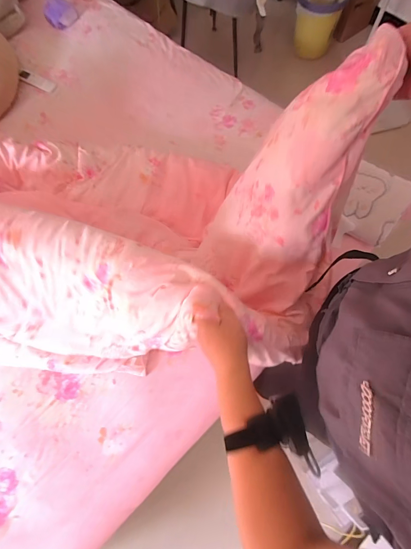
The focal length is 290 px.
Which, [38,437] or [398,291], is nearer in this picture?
[398,291]

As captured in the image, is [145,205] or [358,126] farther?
[145,205]

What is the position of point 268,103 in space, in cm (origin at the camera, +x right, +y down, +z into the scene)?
(22.7, -61.2, 109.8)

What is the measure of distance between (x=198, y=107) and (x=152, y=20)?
1026 mm

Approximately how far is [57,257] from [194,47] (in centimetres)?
190.0

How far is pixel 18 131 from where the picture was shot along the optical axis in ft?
3.823

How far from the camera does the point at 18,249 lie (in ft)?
2.062

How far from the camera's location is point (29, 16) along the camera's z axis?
132.7 cm

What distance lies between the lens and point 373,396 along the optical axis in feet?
0.589

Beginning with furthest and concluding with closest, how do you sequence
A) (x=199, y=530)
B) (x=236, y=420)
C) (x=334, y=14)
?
1. (x=334, y=14)
2. (x=199, y=530)
3. (x=236, y=420)

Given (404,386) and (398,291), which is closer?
(404,386)

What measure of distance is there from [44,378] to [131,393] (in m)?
0.250

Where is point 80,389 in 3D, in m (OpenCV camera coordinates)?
(-0.343, 0.318, 0.778)

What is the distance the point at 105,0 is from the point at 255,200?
1419 mm

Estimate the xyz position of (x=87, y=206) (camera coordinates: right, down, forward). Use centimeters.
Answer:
(-32.5, -18.4, 81.2)

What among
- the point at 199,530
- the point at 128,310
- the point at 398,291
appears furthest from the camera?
the point at 199,530

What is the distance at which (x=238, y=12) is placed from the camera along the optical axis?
1.428 metres

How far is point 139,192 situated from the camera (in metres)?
0.895

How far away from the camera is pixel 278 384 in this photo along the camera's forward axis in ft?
2.612

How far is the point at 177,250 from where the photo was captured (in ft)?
2.664

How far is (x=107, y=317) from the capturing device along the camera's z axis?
57.7 centimetres

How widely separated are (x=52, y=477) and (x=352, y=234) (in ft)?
3.390

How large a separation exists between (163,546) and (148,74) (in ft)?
5.967
